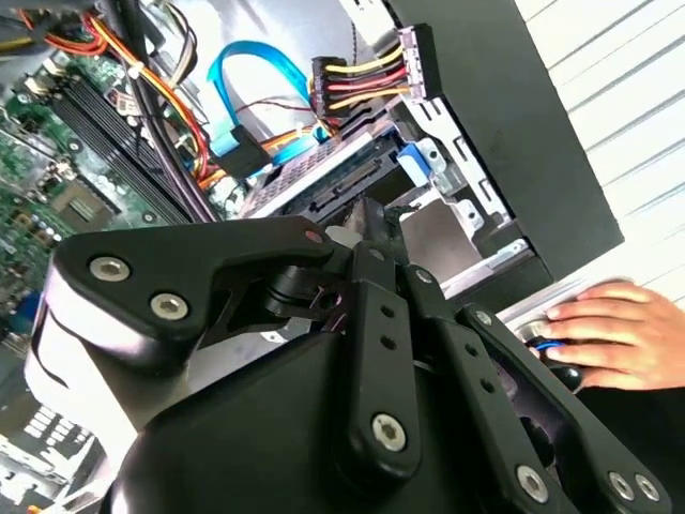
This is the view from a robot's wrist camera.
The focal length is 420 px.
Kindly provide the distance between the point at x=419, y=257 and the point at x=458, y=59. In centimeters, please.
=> My estimate is 14.8 cm.
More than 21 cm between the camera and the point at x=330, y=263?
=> no
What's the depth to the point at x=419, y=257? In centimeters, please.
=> Around 28.1 cm.
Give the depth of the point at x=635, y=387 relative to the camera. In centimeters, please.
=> Depth: 40.0 cm.
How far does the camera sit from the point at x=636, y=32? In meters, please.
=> About 0.303 m.
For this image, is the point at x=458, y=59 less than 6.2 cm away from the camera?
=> no
